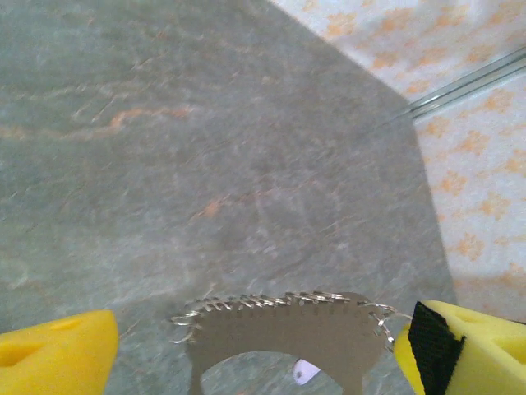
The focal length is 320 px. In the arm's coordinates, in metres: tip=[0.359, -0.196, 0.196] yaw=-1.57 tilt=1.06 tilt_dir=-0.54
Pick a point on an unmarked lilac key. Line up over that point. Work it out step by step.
Unmarked lilac key: at (306, 370)
Spot straight below the gripper: (86, 327)
Offset right in the image ≈ 0.215 m
Offset up in the image ≈ -0.039 m
Image right, in the arm's axes = (cos(yaw), sin(yaw)) = (cos(-1.57), sin(-1.57)) = (0.001, -1.000)
Image up, in the arm's axes = (-sin(yaw), cos(yaw)) = (1.000, 0.001)
Move = offset right × image right + offset up × image up = 0.215 × (0.001, -1.000) + (-0.039) × (1.000, 0.001) = (-0.039, -0.215) m
New position = tip + move = (0.359, -0.196) + (-0.039, -0.215) = (0.320, -0.411) m
Length of the move = √((-0.039)² + (-0.215)²) = 0.219 m
Lined up before moving (within 0.02 m)? 0.219 ≥ 0.02, so no
